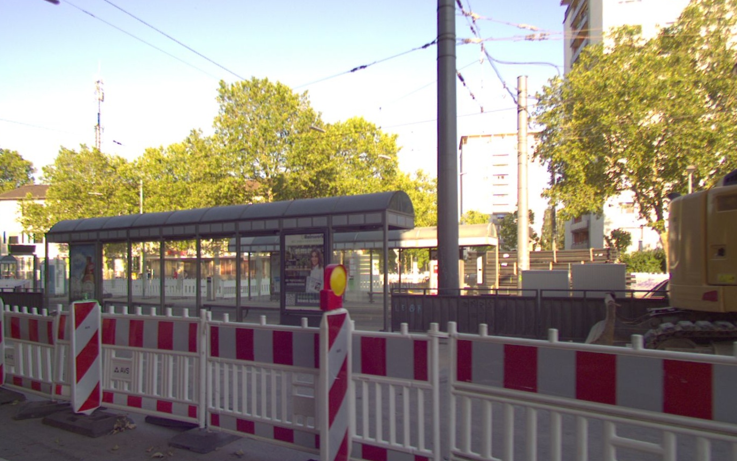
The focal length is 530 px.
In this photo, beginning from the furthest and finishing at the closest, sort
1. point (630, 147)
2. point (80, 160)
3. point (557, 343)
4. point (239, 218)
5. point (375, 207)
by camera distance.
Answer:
point (80, 160) → point (630, 147) → point (239, 218) → point (375, 207) → point (557, 343)

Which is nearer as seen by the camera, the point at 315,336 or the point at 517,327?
the point at 517,327

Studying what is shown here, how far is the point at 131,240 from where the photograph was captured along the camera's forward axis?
1439 cm

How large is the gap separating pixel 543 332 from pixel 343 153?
4575 centimetres

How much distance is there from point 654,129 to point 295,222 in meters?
28.9

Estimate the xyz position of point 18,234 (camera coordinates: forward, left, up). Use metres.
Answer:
(71.77, 49.82, -0.45)

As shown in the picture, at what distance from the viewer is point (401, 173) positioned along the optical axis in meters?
57.6

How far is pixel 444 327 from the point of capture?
10.5 meters

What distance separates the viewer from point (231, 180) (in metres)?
44.6

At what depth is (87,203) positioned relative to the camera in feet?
193

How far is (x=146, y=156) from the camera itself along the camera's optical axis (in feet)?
205

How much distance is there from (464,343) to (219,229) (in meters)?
6.62

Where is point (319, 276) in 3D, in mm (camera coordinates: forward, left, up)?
(11683, 1095, -987)

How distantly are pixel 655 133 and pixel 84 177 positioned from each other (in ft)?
182

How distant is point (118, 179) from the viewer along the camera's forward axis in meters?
61.5

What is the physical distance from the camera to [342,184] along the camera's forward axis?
46.2 meters

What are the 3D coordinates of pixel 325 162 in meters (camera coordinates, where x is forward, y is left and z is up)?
(43.73, 3.57, 5.34)

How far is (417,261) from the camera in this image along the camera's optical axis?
72.5 ft

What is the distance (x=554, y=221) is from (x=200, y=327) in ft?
121

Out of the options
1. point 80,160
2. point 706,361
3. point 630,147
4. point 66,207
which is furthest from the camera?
point 80,160

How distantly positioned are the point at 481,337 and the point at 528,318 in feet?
2.93

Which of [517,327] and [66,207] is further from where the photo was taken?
[66,207]

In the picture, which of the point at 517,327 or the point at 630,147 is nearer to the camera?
the point at 517,327
